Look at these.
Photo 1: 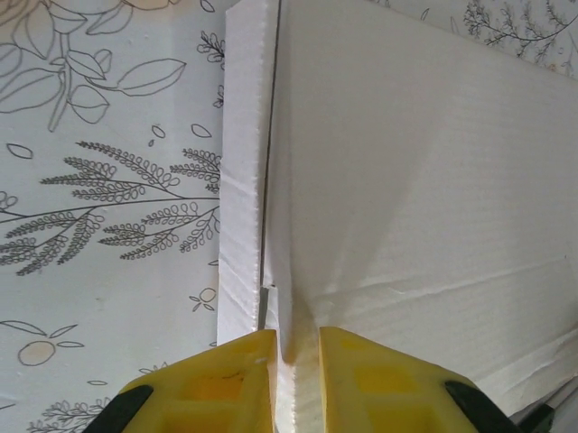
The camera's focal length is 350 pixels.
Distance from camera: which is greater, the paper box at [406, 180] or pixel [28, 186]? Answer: The paper box at [406, 180]
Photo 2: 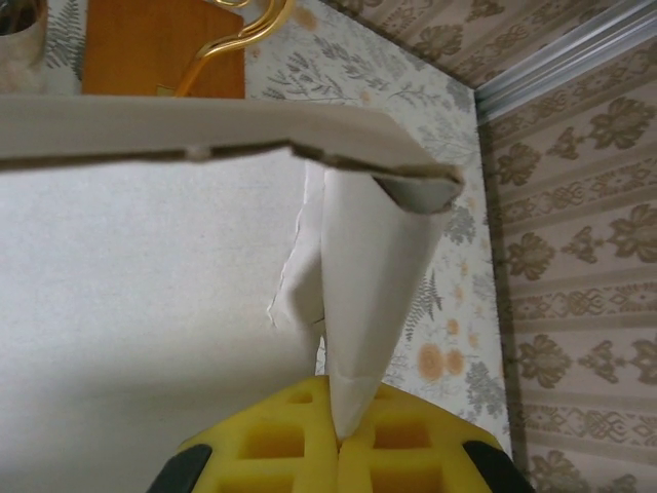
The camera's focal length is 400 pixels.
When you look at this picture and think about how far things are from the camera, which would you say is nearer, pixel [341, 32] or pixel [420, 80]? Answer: Pixel [341, 32]
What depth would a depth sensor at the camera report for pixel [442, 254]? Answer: About 48.4 cm
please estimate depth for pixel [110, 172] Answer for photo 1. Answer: About 10.1 cm
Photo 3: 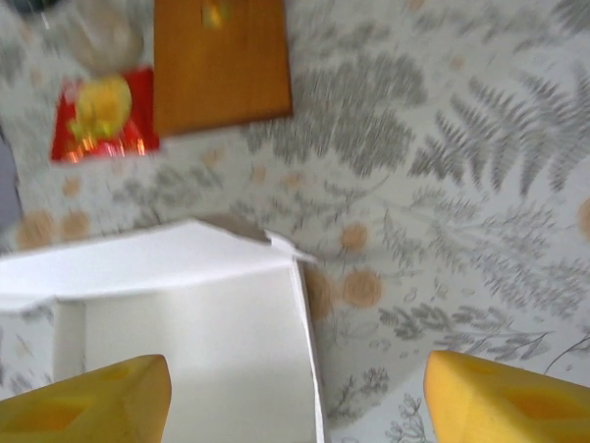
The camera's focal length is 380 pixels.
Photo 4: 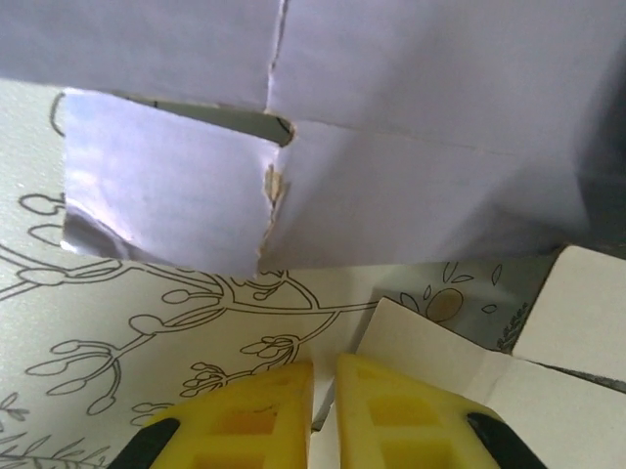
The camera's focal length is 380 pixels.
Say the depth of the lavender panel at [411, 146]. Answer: About 6.3 cm
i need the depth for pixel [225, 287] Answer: About 7.2 cm
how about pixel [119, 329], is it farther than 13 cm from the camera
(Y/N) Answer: N
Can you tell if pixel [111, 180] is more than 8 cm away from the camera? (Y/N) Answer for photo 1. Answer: Y
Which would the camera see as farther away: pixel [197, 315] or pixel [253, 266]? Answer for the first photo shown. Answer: Pixel [197, 315]
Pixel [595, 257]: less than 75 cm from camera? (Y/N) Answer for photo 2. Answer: Y
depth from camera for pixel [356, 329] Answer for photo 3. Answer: About 27.9 cm
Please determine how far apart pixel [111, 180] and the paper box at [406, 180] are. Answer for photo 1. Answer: About 10.2 cm
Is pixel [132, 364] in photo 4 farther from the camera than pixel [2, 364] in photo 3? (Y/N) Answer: N
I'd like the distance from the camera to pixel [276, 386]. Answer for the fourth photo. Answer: About 7.5 cm
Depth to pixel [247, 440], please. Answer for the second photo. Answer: About 6.8 cm
